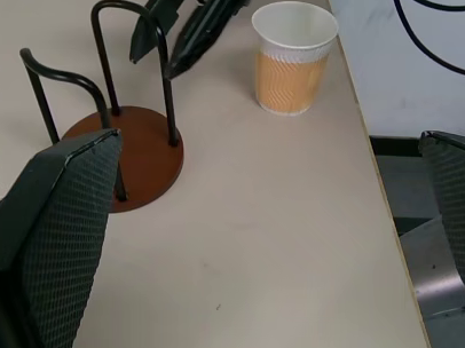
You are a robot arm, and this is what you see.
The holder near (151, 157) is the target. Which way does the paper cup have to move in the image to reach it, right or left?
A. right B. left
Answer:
B.
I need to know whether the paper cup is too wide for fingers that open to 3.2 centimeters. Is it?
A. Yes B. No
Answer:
A.
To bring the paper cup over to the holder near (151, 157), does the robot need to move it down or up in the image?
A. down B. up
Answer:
A.
